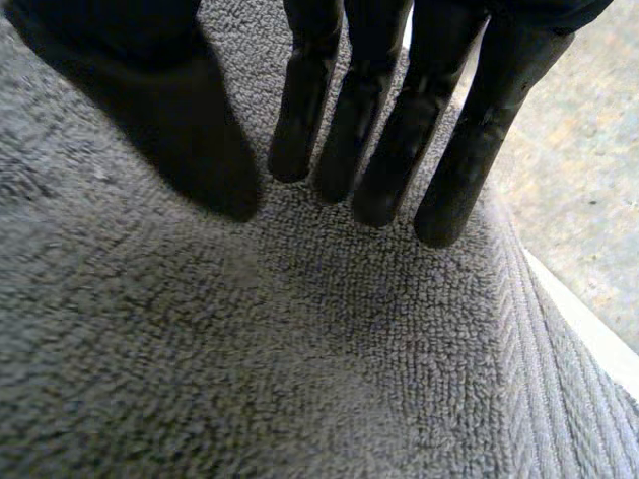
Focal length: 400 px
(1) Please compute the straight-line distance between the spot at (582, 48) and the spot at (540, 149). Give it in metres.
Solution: Best guess: 0.152 m.
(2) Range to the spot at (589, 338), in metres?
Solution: 0.397 m from the camera.
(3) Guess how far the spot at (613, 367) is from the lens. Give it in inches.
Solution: Roughly 14.6 in.
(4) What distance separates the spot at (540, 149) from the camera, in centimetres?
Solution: About 57.5 cm.
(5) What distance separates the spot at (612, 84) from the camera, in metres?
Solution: The camera is 0.518 m from the spot at (612, 84).
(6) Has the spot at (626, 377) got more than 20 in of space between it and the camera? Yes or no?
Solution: no
